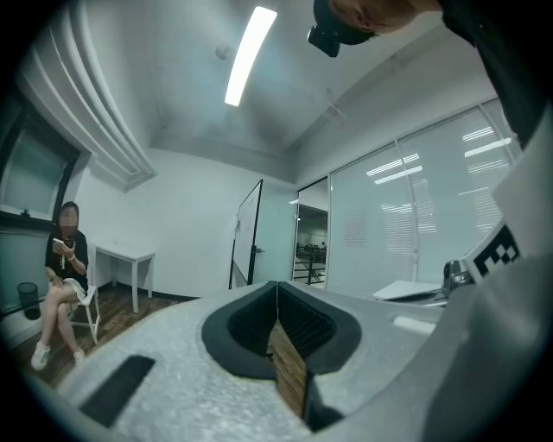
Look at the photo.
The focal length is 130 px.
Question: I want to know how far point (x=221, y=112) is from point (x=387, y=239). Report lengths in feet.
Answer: 11.0 feet

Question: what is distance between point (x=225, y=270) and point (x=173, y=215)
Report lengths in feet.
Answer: 4.2 feet

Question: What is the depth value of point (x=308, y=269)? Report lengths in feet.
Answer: 10.0 feet

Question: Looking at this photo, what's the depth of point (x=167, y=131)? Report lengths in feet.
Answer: 6.2 feet

